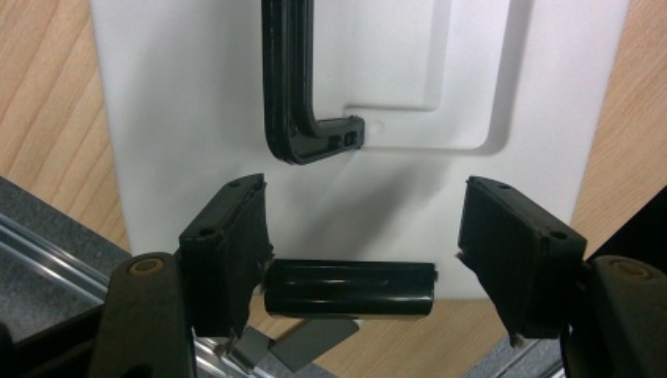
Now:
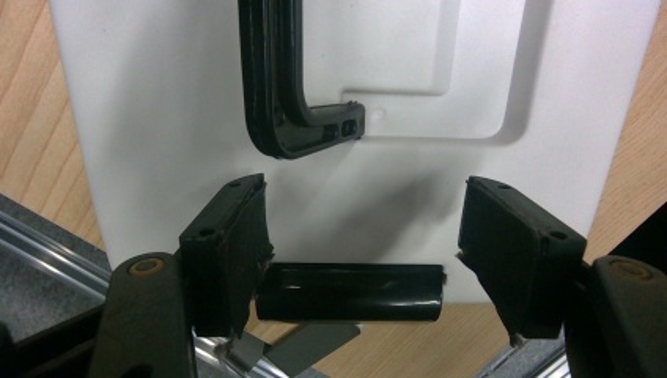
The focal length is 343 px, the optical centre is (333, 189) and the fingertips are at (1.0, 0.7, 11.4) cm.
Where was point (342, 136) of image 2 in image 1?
[344, 146]
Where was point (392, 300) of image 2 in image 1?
[388, 295]
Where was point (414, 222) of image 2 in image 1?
[409, 223]
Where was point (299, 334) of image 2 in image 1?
[302, 330]
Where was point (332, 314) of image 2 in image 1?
[333, 307]
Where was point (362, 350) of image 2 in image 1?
[361, 346]
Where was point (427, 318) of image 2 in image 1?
[419, 313]
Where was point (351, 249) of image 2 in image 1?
[351, 248]
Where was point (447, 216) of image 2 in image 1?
[439, 217]
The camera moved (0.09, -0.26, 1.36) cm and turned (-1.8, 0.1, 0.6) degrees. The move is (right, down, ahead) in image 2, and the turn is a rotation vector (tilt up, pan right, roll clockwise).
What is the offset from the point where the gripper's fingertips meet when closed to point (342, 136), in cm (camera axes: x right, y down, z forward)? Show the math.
In image 1: (344, 146)
Lens distortion: small
Corrected for the turn = (344, 146) rotated by (1.8, -0.1, -0.6) degrees = (343, 135)
Disparity in x = 343 - 342 = 1 px, too small to triangulate
Estimated depth ≈ 9.8 cm
Right of the camera = (x - centre x) · depth / focal length = (342 - 333) · 9.8 / 343 = 0.3 cm
Down from the camera = (y - centre y) · depth / focal length = (136 - 189) · 9.8 / 343 = -1.5 cm
From the fingertips = (right, down, depth) - fingertips = (0.3, -1.5, 9.8) - (1.0, 0.7, 11.4) = (-0.7, -2.2, -1.6) cm
Would closing now pinch that exact spot? no
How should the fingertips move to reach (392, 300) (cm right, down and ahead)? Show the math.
In image 1: (388, 295)
Lens distortion: small
Corrected for the turn = (388, 295) rotated by (1.8, -0.1, -0.6) degrees = (388, 283)
Disparity in y = 283 - 300 = -17 px
Pixels from centre = 283 - 189 = 94 px
Depth = (focal length · move down - pixels from centre · move ahead) / disparity = (343 · (-0.26) - 94 · 1.36) / (-17) = (-89.18 - 127.84) / (-17) = -217.02 / (-17) = 12.8 cm
Right of the camera = (x - centre x) · depth / focal length = (392 - 333) · 12.8 / 343 = 2.2 cm
Down from the camera = (y - centre y) · depth / focal length = (300 - 189) · 12.8 / 343 = 4.1 cm
From the fingertips = (right, down, depth) - fingertips = (2.2, 4.1, 12.8) - (1.0, 0.7, 11.4) = (1.2, 3.4, 1.4) cm
Would closing now pinch that exact spot? no
